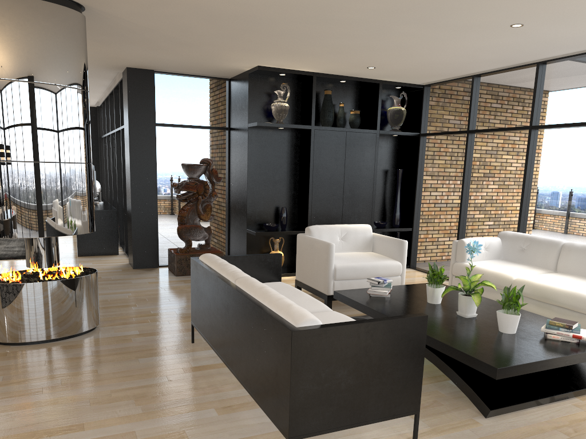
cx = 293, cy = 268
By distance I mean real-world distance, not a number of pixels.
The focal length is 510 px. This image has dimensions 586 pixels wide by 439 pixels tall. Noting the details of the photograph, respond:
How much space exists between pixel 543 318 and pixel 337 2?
2.99m

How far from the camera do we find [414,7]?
3.88 meters

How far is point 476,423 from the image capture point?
3.10 metres

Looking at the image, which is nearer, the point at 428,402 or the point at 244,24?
the point at 428,402

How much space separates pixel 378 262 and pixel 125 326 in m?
2.69

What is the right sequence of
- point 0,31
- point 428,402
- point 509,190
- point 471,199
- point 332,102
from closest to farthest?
point 428,402 → point 0,31 → point 509,190 → point 471,199 → point 332,102

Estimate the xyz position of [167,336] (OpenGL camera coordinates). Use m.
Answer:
(-1.11, -0.61, -4.48)

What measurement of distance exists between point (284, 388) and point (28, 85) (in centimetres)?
306

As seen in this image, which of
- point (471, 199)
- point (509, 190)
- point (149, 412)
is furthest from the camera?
point (471, 199)

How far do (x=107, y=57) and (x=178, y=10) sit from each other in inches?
95.1

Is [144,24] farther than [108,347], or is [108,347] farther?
[144,24]

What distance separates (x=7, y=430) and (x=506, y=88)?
6.14 metres

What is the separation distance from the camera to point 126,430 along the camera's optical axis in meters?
2.90

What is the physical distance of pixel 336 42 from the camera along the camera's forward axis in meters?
5.03

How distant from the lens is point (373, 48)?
5247 mm

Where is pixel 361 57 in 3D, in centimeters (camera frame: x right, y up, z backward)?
(77, 237, -567)

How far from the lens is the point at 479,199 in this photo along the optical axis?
6.59 meters

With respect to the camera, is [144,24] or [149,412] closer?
[149,412]

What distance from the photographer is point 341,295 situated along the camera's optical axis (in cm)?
473

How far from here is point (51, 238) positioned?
13.9ft

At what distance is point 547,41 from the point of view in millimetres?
4743

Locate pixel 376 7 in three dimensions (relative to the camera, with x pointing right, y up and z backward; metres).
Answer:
(0.65, 2.01, -3.89)

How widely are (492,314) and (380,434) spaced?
1832mm
